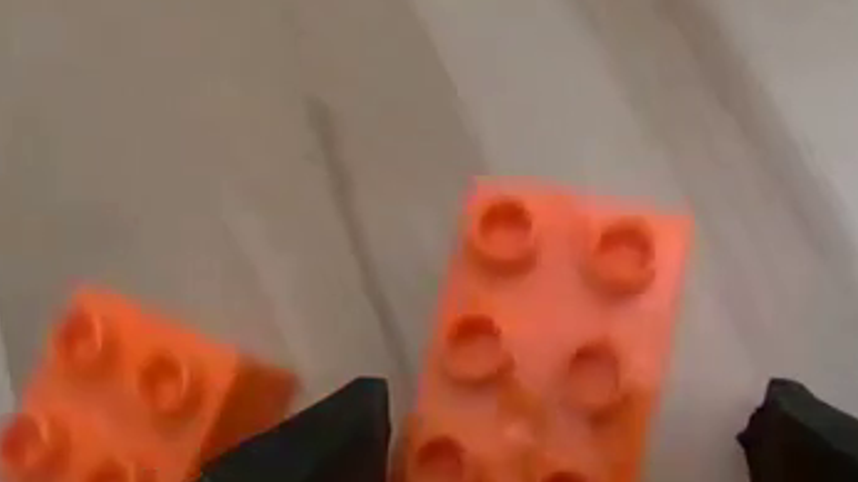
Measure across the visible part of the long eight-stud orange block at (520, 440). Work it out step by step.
Physical size ≈ 3.0 cm
Opposite edges: (408, 418), (640, 464)
Apparent size = √((640 − 408)² + (464 − 418)²) = 237 px
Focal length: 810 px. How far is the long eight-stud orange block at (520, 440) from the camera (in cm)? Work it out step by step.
Distance from the camera = focal length × physical size ÷ apparent size = 810 × 3.0 ÷ 237 = 10.3 cm
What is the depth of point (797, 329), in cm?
11.9
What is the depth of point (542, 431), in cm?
10.2
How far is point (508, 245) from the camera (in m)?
0.110
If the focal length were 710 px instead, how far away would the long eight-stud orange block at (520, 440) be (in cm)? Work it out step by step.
Distance from the camera = focal length × physical size ÷ apparent size = 710 × 3.0 ÷ 237 = 9.0 cm
